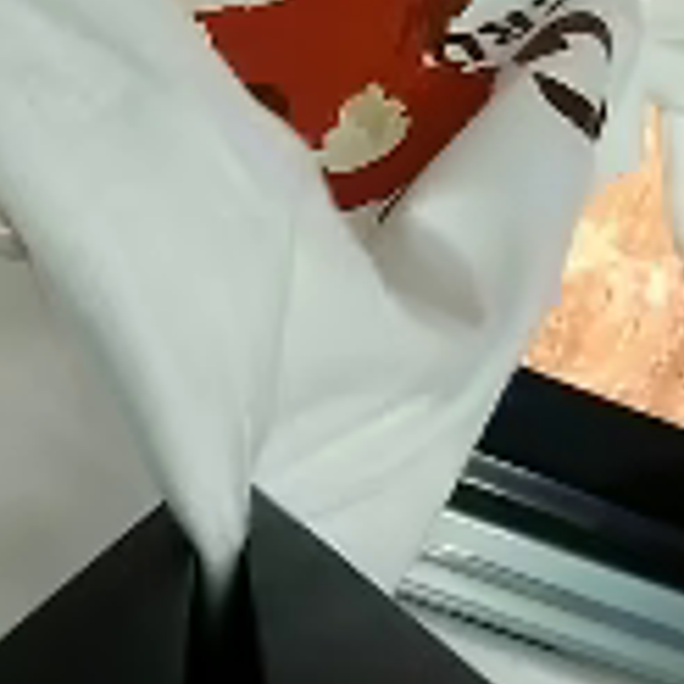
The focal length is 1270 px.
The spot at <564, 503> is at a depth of 49 cm.
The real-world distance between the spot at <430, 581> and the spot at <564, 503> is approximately 6 cm.
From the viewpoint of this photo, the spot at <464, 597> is 50 cm away.
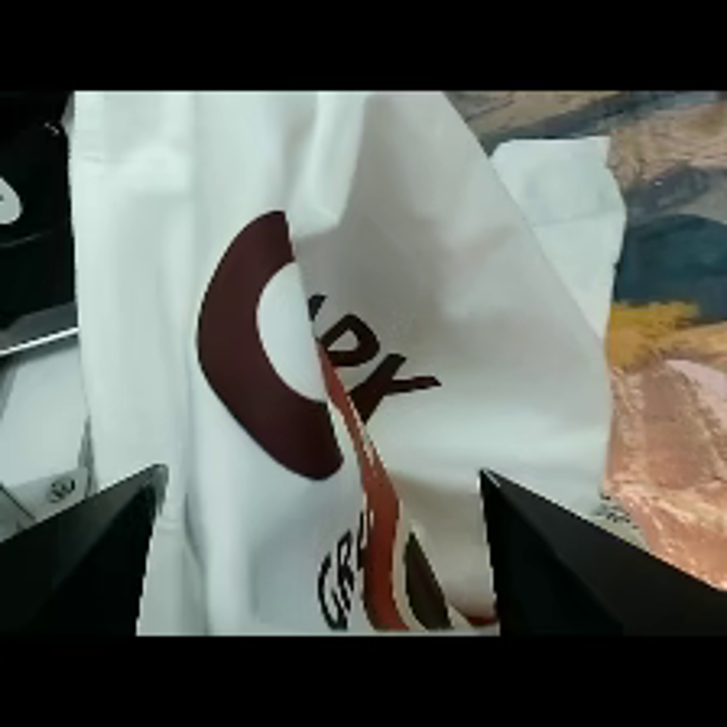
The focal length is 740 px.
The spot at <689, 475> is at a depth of 38 cm.
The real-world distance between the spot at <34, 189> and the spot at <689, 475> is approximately 50 cm.
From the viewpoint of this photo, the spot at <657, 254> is 50 cm away.
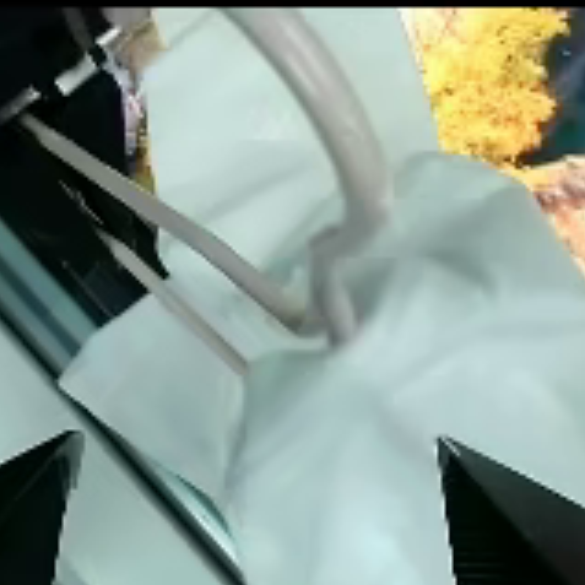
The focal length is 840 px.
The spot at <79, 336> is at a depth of 52 cm.
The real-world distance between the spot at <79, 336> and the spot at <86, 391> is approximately 4 cm.
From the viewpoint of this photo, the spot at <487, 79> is 50 cm away.
